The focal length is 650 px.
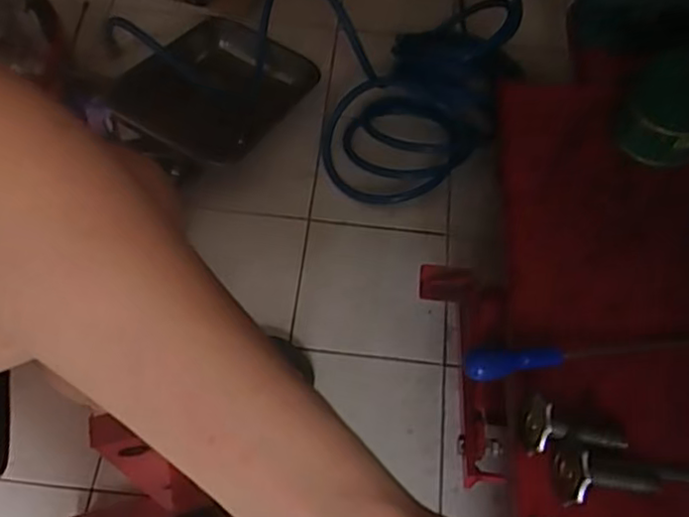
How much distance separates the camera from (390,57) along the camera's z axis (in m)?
0.934

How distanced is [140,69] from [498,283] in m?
0.563

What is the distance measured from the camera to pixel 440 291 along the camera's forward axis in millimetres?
740

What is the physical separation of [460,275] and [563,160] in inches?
7.29

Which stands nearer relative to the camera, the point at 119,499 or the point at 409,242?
the point at 119,499

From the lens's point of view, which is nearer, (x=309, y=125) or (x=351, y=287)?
(x=351, y=287)

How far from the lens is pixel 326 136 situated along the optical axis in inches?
38.05

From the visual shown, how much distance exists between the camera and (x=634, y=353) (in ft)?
2.078

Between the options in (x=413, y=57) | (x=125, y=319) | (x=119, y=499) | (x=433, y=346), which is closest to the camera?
(x=125, y=319)

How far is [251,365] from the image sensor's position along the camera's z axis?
242 millimetres

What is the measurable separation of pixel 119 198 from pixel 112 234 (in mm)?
15

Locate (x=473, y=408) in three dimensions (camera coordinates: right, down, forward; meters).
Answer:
(0.125, 0.145, 0.628)

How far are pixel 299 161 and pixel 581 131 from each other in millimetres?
384

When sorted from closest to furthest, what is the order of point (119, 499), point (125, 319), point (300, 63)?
1. point (125, 319)
2. point (119, 499)
3. point (300, 63)

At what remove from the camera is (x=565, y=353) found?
61.3 centimetres

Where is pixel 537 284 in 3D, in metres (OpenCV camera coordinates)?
(0.190, 0.026, 0.640)

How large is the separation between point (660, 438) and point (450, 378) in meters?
0.265

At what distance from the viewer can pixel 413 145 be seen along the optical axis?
882 millimetres

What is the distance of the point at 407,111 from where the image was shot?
3.101ft

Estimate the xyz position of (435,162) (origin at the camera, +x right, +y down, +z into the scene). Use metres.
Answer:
(0.123, -0.129, 0.878)

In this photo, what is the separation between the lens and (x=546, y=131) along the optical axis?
785 millimetres

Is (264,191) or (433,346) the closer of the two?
(433,346)

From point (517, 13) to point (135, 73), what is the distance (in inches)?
20.86
